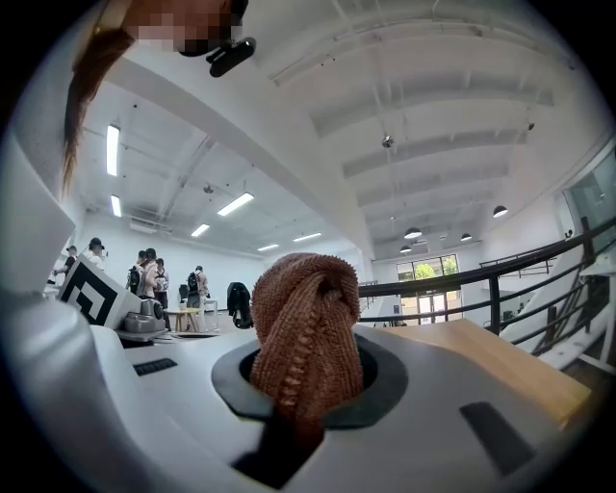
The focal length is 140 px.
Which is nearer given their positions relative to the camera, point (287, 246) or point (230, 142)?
point (230, 142)

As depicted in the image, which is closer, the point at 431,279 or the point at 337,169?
the point at 431,279

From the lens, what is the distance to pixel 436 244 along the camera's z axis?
5.820 meters

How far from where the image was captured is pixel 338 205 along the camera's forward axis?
9.369 feet

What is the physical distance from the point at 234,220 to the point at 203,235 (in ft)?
6.146

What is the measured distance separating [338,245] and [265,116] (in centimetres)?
628.7

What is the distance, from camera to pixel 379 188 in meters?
4.236

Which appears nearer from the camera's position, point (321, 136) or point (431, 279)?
point (431, 279)

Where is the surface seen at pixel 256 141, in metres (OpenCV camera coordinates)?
(-0.468, -0.913, 1.021)

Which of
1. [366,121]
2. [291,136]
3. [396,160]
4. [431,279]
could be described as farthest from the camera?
[396,160]

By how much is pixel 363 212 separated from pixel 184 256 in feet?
25.941

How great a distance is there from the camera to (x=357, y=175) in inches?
144.03

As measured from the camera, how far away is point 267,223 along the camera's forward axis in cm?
631.9

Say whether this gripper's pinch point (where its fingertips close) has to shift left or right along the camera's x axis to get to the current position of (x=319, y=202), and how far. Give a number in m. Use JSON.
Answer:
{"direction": "right", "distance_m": 0.114}

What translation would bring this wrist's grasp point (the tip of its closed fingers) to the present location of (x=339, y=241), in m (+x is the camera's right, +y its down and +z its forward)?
(1.358, -0.426, 6.946)

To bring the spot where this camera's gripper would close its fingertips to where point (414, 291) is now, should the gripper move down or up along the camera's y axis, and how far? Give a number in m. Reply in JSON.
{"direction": "down", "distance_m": 0.234}

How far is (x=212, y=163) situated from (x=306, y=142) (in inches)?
96.53

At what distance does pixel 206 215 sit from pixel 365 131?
5.985m

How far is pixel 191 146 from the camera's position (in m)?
2.100

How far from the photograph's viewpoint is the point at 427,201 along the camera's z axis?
4481 mm

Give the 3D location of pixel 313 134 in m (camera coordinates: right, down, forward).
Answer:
(0.027, -2.067, 2.224)

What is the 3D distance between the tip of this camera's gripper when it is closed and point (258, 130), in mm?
1528

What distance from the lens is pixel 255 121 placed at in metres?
1.015

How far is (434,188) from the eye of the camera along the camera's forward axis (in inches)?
143.34

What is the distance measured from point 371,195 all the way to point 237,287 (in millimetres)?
4813

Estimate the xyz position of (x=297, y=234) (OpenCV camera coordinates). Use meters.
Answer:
(-0.686, -0.708, 7.113)

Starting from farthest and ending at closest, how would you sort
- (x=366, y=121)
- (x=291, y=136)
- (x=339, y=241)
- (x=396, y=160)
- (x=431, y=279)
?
1. (x=339, y=241)
2. (x=396, y=160)
3. (x=366, y=121)
4. (x=291, y=136)
5. (x=431, y=279)
